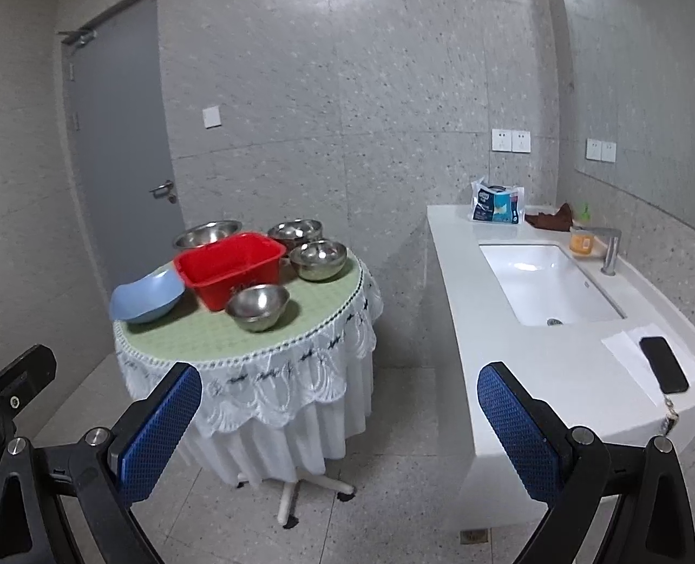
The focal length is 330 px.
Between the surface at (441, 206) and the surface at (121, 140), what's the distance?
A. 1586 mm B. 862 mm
A
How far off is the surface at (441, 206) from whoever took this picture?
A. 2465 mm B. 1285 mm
B
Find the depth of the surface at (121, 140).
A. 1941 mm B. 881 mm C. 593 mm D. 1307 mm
D
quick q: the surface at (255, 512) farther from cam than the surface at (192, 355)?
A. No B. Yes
B
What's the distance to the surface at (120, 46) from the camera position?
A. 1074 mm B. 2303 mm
A
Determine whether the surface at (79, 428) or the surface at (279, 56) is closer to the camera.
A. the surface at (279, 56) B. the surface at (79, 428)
A
